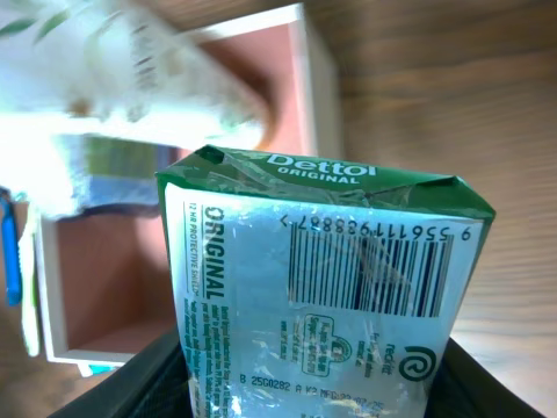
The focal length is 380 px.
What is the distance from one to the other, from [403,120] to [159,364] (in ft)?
0.781

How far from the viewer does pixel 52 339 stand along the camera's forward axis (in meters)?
0.255

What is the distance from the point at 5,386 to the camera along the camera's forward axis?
398mm

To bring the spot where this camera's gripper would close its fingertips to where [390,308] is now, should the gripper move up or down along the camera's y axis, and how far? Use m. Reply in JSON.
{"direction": "up", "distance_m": 0.018}

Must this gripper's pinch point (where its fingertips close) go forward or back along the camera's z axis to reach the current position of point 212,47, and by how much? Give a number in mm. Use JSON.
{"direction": "forward", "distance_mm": 135}

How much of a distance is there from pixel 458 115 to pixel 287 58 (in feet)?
0.410

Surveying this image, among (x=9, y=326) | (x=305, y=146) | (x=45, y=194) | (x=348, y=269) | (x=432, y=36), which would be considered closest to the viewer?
(x=348, y=269)

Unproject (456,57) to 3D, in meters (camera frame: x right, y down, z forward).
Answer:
(0.123, -0.104, 0.250)

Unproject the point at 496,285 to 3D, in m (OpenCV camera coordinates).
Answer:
(0.146, 0.051, 0.243)

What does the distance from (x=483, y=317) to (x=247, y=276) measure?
0.239m

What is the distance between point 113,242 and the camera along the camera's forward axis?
311 millimetres

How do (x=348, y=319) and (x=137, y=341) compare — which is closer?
(x=348, y=319)

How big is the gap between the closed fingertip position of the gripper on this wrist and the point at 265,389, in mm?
23

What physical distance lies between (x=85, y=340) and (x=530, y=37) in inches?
14.52

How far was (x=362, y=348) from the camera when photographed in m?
0.067

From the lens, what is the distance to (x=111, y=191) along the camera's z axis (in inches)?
10.13

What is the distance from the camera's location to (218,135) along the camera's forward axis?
0.217 m

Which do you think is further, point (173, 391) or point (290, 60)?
point (290, 60)

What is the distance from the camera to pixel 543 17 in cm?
23.1

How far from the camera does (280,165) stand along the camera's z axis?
73mm

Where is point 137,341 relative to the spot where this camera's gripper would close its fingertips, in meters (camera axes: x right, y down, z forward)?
(-0.109, 0.063, 0.187)

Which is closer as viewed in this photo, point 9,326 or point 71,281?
point 71,281

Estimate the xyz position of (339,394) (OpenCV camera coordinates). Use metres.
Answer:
(0.012, 0.035, 0.071)

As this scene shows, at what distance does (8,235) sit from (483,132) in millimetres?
432

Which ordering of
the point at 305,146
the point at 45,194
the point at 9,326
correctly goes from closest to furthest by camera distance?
the point at 305,146
the point at 45,194
the point at 9,326

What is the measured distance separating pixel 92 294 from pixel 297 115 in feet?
0.670

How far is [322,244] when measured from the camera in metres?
0.061
